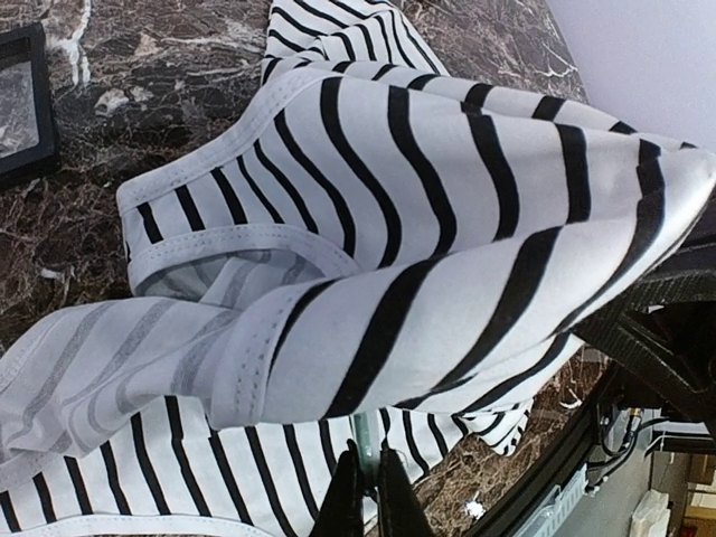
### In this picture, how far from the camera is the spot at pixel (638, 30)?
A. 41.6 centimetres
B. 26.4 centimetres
A

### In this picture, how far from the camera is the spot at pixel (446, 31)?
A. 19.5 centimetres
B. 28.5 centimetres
B

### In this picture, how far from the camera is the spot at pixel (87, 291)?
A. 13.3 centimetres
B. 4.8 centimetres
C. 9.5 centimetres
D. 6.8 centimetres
A

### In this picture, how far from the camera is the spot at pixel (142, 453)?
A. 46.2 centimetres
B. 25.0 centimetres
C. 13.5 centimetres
C

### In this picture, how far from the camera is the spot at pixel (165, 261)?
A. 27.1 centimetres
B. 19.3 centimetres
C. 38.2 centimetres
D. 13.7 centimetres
D

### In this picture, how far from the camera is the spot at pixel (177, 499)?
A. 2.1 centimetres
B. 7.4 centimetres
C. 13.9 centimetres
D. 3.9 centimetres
C

